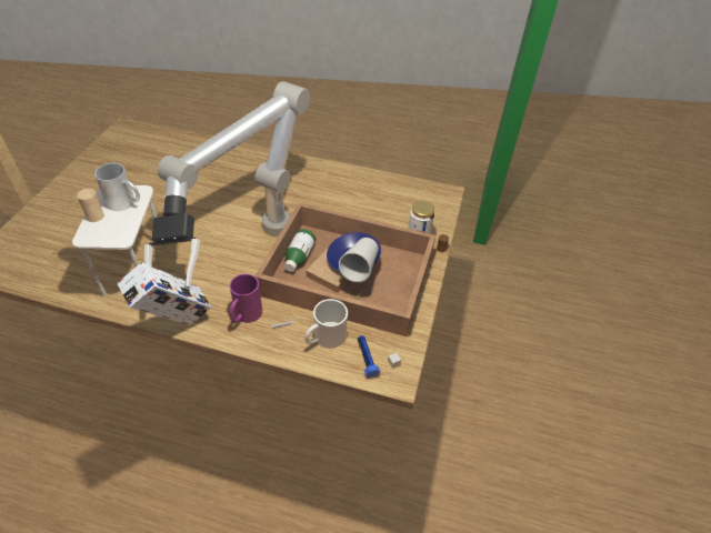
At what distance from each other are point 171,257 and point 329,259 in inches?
17.27

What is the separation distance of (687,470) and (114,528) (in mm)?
1930

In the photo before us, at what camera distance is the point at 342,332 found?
1.299m

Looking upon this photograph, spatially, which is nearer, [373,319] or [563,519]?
[373,319]

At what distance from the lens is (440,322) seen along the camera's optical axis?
232.2 cm

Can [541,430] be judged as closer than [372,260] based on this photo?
No

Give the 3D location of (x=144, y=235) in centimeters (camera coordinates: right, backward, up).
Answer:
(-59.8, -156.0, 8.7)

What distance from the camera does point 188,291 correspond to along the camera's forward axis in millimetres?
1272

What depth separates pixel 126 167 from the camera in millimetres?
1768

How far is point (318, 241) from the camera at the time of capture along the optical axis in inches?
61.64

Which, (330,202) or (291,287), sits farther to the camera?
(330,202)

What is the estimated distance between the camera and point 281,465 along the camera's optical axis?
74.10 inches

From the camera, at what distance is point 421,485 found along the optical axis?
185.3 cm

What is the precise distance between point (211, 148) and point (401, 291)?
0.599m

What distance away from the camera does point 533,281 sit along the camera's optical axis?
8.200 ft

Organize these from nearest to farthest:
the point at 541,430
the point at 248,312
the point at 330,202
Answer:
the point at 248,312 → the point at 330,202 → the point at 541,430

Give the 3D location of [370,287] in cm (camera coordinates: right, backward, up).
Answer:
(4.0, -145.7, -5.4)

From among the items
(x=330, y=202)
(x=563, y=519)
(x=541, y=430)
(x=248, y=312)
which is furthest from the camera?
(x=541, y=430)

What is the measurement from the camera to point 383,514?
5.856ft

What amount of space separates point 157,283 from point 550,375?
5.273ft

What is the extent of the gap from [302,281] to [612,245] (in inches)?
72.94

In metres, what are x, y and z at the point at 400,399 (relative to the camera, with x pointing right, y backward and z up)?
(0.101, -1.239, -0.299)

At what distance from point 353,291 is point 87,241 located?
25.57 inches
